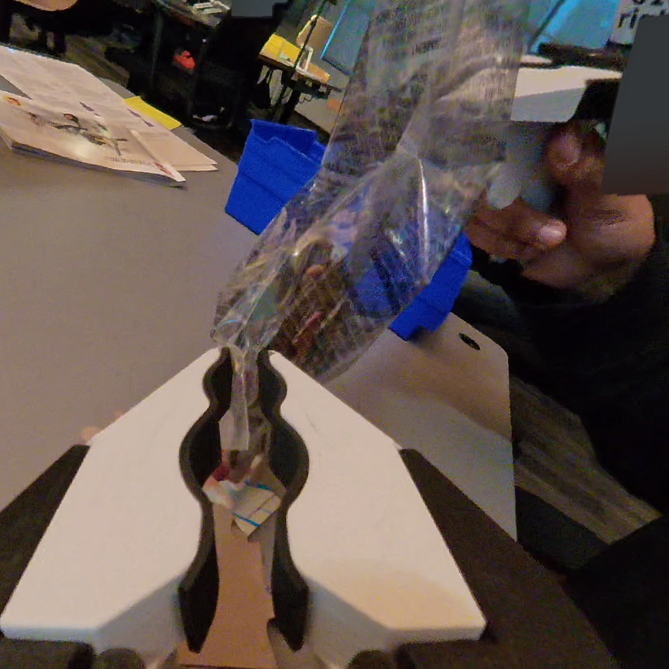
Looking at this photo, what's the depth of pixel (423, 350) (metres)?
0.593
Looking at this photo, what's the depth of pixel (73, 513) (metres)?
0.071
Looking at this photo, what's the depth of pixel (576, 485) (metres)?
2.410
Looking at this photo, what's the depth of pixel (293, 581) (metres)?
0.067
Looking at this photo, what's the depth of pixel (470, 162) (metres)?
0.153
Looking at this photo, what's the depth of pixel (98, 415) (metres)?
0.241
